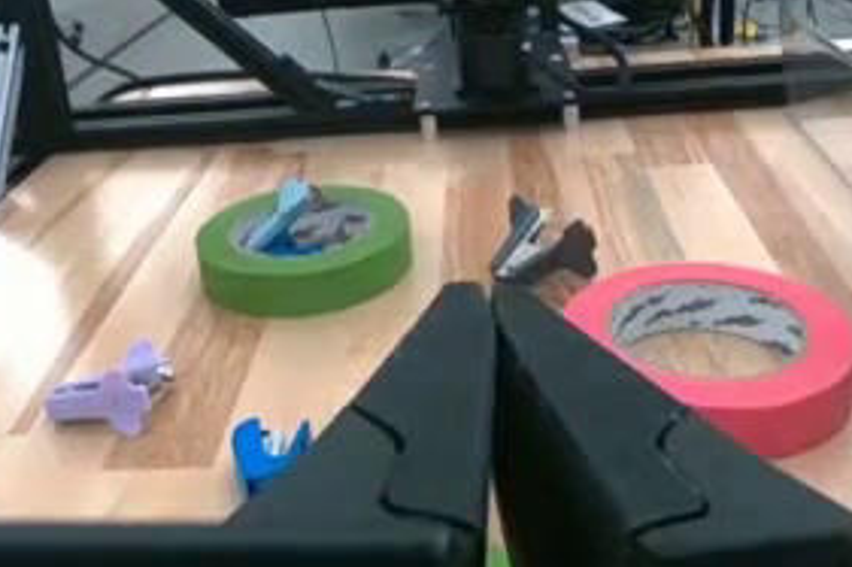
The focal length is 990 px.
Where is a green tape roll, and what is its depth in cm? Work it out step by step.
Pixel: (268, 286)
Opposite edges: (200, 265), (411, 241)
Span in the image = √((411 - 200)² + (265 - 241)²) = 212 px
Real span ≈ 11.3 cm
Distance from the camera = focal length × real span / span in the image = 990 × 11.3 / 212 = 52.8 cm
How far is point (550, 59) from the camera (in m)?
0.773
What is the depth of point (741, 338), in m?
0.434
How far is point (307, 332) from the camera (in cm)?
48.8
